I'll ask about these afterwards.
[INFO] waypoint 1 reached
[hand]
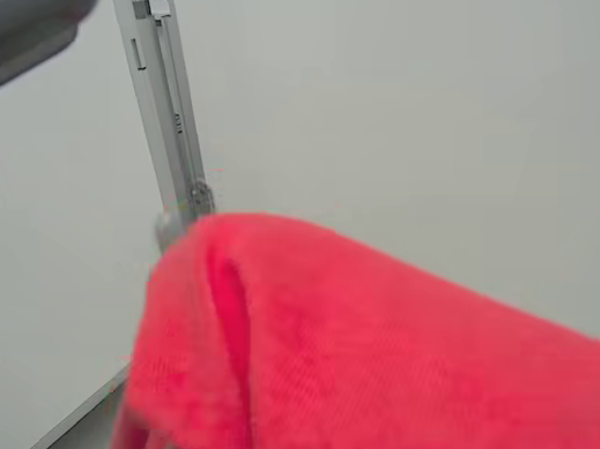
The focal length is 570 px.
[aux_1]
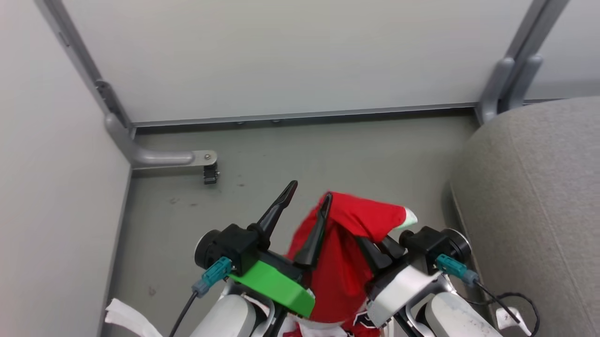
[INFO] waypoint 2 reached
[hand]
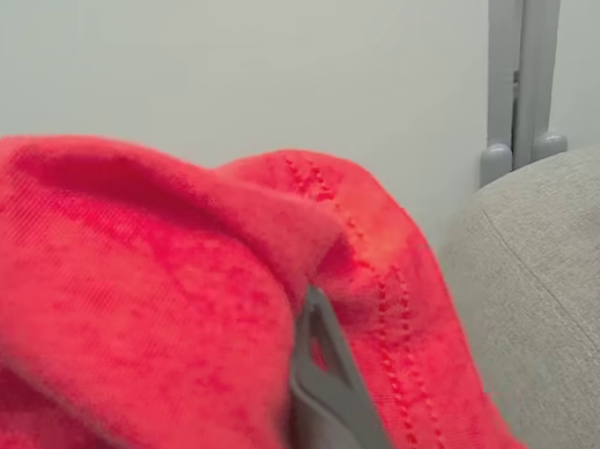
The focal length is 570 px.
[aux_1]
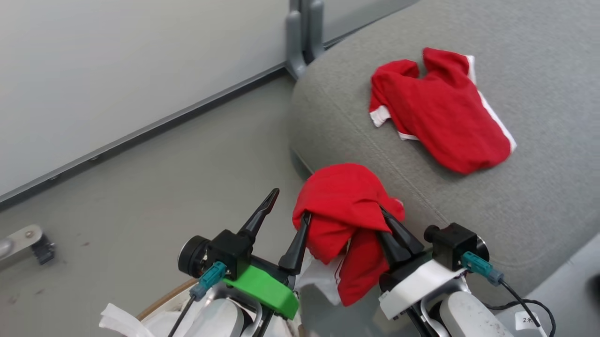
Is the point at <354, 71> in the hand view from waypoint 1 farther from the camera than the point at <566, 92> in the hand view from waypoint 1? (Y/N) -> Y
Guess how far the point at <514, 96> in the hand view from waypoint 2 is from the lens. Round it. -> 71 centimetres or so.
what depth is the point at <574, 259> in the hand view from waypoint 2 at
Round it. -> I'd say 35 centimetres.
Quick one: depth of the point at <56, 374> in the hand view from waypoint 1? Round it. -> Estimated at 63 centimetres.
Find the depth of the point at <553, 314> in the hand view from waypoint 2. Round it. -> Somewhere near 34 centimetres.
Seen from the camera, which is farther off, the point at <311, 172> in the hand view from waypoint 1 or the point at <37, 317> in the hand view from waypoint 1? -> That would be the point at <311, 172> in the hand view from waypoint 1.
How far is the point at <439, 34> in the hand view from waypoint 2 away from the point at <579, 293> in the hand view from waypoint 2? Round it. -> That's roughly 41 centimetres.
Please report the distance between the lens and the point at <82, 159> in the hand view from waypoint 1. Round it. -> Somewhere near 62 centimetres.
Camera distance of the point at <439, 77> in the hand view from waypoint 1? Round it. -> About 59 centimetres.
